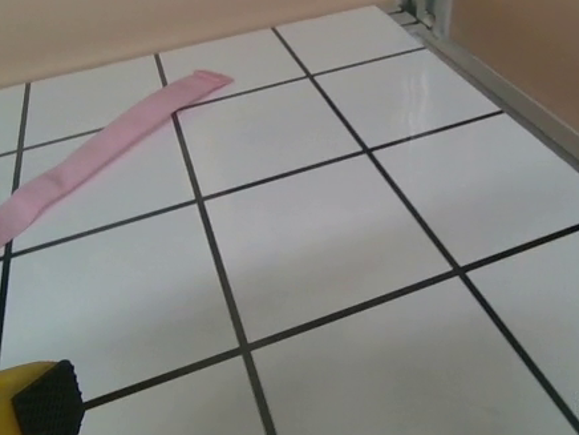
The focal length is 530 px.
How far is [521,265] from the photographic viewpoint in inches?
9.17

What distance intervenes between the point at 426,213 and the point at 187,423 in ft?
0.48

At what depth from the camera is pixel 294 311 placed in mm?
230

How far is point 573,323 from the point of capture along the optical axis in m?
0.21

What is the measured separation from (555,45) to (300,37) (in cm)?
19.6

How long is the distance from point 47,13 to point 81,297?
11.11 inches

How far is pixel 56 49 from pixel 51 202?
20.0cm

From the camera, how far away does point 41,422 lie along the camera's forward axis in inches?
3.47

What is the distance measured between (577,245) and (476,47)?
270 mm

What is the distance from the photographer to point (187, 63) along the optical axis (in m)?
0.41

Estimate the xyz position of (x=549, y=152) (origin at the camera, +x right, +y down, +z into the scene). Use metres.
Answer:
(0.149, -0.037, 0.290)

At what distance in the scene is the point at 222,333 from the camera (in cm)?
22.7

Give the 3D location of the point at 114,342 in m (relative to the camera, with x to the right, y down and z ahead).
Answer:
(-0.074, 0.053, 0.230)

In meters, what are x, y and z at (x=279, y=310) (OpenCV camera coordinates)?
(-0.004, 0.040, 0.231)

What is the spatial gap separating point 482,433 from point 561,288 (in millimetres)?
78

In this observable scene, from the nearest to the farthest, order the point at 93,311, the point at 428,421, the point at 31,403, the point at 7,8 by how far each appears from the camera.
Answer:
1. the point at 31,403
2. the point at 428,421
3. the point at 93,311
4. the point at 7,8

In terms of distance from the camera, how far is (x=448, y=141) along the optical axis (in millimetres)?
307

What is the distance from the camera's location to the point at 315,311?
9.00 inches

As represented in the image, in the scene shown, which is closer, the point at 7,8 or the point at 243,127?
the point at 243,127

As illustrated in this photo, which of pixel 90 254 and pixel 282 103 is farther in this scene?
pixel 282 103

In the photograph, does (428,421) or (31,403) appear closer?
(31,403)

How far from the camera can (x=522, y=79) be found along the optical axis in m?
0.40

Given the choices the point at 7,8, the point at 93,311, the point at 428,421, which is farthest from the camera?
the point at 7,8
